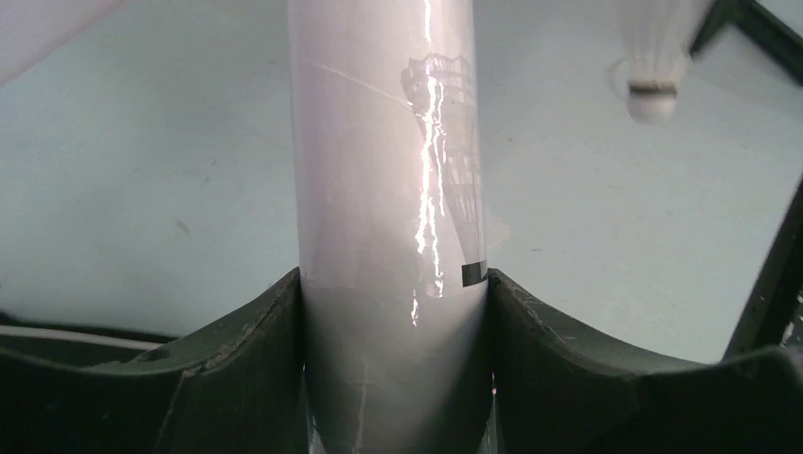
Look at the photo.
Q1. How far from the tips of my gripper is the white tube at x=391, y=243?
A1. About 4.6 cm straight-line.

